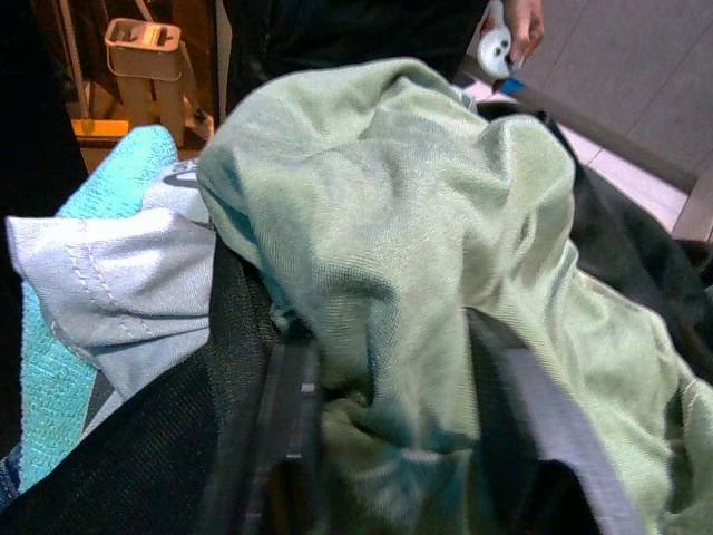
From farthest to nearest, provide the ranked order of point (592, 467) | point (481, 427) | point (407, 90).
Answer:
point (407, 90)
point (481, 427)
point (592, 467)

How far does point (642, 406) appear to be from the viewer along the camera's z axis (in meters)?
0.143

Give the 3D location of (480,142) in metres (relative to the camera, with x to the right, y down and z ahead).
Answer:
(0.037, -0.036, 0.135)

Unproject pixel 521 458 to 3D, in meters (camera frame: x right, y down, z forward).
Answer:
(0.027, 0.032, 0.074)

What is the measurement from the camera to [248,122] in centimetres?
12.5

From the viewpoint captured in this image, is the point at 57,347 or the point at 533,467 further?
the point at 57,347

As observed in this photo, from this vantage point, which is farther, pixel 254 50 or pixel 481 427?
pixel 254 50

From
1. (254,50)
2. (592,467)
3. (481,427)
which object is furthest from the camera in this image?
(254,50)

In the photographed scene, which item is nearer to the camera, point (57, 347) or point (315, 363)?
point (315, 363)

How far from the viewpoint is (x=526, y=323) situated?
0.116 metres

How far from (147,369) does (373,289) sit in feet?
0.336

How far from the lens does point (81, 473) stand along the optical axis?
12.0 centimetres

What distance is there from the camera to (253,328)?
0.105 meters

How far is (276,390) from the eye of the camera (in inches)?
3.20

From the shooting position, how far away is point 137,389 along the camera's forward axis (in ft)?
0.488

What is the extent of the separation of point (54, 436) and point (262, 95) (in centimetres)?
13.7

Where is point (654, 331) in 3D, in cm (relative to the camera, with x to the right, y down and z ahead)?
(12.0, 2.8, 18.1)

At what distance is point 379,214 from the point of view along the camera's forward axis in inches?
3.68

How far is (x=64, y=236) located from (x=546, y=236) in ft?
0.513

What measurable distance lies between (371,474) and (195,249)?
10.1 centimetres

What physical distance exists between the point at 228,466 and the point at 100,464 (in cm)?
7.3

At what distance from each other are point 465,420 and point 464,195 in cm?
5.3

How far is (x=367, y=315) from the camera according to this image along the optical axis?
3.50 inches
